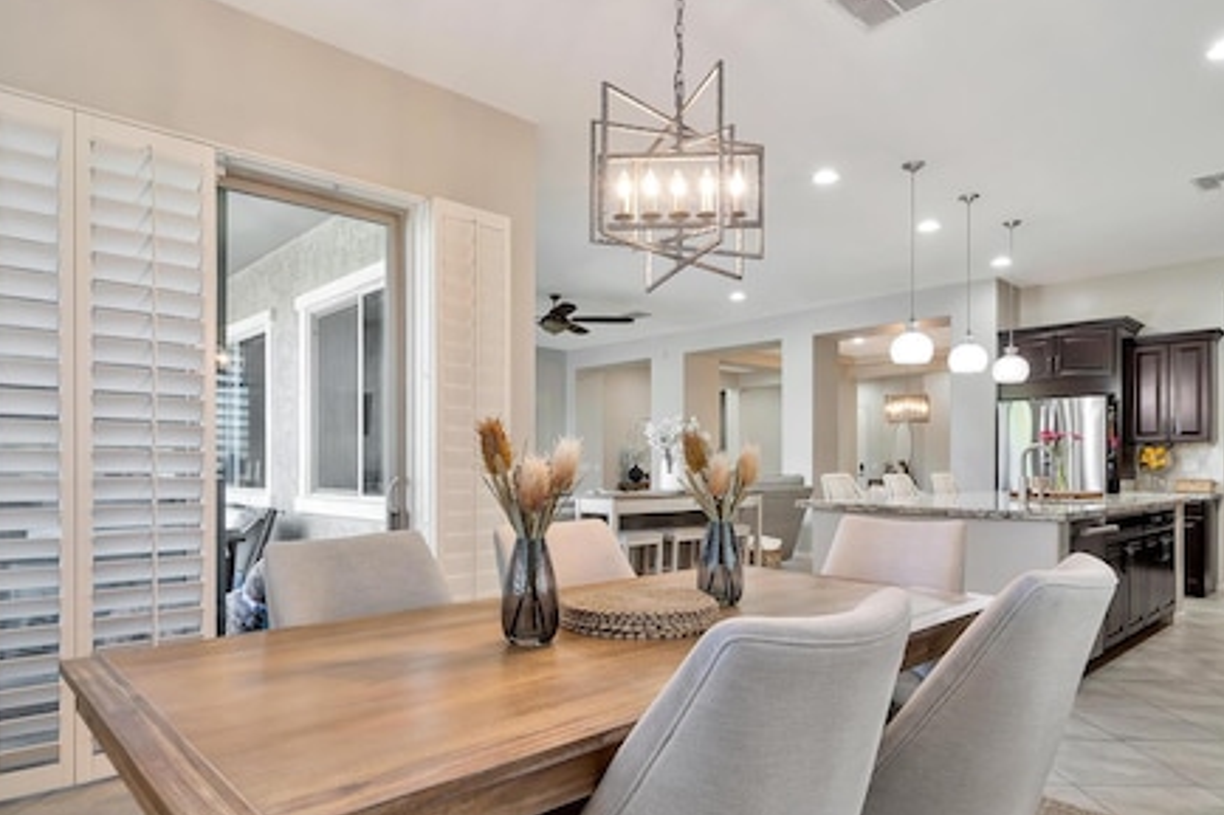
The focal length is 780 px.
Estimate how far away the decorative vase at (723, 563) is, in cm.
201.8
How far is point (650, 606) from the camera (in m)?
1.765
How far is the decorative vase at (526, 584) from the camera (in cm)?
165.4
